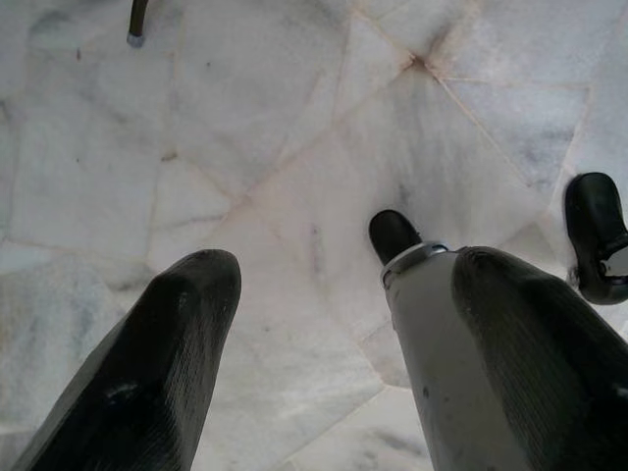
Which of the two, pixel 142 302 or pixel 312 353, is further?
pixel 312 353

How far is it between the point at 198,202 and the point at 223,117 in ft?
0.503

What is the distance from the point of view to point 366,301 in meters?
0.661

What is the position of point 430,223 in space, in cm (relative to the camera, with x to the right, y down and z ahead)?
(18.0, -1.8, 63.8)

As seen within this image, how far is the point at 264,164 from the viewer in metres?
0.676

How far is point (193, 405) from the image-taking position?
0.230 ft

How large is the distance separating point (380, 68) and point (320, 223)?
0.882ft

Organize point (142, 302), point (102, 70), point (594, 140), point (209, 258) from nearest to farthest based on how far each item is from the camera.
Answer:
point (142, 302), point (209, 258), point (594, 140), point (102, 70)

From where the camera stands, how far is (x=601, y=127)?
0.598 m

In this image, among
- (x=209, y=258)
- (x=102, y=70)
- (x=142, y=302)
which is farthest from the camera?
(x=102, y=70)

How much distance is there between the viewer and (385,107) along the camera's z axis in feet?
2.110

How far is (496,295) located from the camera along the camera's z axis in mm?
82

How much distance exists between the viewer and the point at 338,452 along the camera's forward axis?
0.691 m

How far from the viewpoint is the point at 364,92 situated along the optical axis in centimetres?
64.7

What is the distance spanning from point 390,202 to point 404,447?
414 millimetres

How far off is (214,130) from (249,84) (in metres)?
0.098

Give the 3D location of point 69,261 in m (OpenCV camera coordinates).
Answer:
(-0.471, 0.051, 0.753)

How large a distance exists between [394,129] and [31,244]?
0.715 m

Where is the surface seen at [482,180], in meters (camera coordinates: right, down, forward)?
(0.259, -0.086, 0.626)

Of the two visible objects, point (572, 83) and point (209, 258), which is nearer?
point (209, 258)

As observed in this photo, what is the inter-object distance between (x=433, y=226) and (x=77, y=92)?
68.5 centimetres

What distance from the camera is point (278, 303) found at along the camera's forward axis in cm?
68.6

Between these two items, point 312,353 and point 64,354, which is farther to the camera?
point 64,354
